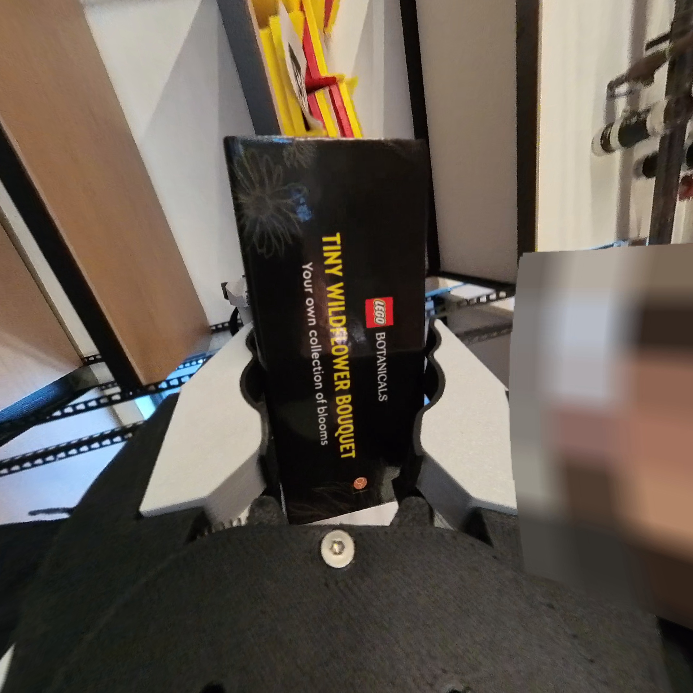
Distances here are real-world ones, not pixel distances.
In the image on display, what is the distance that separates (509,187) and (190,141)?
115.4 centimetres

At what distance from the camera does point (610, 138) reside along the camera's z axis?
1270 mm

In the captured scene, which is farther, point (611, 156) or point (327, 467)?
point (611, 156)

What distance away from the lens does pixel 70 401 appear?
46.89 inches

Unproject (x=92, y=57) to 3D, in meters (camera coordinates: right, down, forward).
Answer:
(-0.823, -0.934, 0.941)

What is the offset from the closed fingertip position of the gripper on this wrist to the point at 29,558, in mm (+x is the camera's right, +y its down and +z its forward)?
(-247, 180, 75)

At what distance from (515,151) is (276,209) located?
0.971 metres

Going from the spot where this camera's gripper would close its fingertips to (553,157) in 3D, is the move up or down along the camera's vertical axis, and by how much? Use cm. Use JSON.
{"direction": "up", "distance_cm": 84.5}

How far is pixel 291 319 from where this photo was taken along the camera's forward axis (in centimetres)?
9.2

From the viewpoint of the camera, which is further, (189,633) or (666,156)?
(666,156)

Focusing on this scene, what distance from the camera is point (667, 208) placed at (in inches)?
49.67

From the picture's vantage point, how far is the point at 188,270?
125.1 cm

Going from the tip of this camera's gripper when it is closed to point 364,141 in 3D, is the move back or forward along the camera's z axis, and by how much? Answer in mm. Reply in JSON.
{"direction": "back", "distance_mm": 74}

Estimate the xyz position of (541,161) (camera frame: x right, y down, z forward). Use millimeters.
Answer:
(887, -841, 1325)

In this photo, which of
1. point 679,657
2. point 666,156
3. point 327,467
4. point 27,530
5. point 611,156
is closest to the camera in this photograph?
point 327,467

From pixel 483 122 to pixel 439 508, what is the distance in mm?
1131

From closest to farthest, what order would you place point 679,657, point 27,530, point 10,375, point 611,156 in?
1. point 679,657
2. point 27,530
3. point 10,375
4. point 611,156

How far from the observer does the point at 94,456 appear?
1215 millimetres

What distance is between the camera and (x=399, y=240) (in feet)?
0.296

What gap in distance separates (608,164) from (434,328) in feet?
6.335

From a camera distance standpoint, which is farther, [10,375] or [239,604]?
[10,375]

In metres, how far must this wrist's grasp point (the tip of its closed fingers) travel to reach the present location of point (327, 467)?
0.073

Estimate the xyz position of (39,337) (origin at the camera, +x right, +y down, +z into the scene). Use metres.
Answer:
(-1.188, -0.036, 1.123)

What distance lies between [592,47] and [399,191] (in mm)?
1952

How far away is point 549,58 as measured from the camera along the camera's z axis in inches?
47.70

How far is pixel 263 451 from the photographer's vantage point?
0.073 metres

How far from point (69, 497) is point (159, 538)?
1.518 metres
